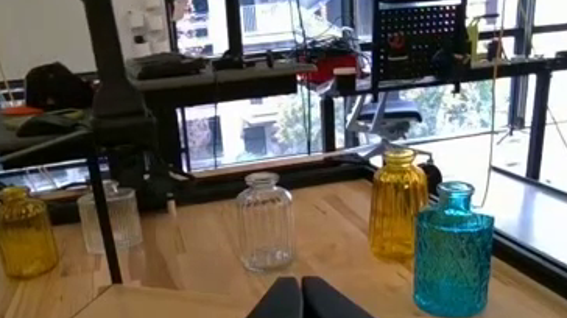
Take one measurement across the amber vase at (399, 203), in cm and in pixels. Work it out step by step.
Actual size ≈ 12.0 cm
Edge pixels: (394, 260), (404, 148)
Size in pixels = sqrt((404 - 394)^2 + (260 - 148)^2) = 112 px
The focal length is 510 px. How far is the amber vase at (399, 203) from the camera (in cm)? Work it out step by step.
Distance from the camera = focal length * actual size / size in pixels = 510 * 12.0 / 112 = 54.6 cm
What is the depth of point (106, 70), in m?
0.716
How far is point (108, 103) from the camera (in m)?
0.699
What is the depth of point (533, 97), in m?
3.100
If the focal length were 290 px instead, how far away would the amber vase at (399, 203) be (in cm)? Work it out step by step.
Distance from the camera = focal length * actual size / size in pixels = 290 * 12.0 / 112 = 31.1 cm
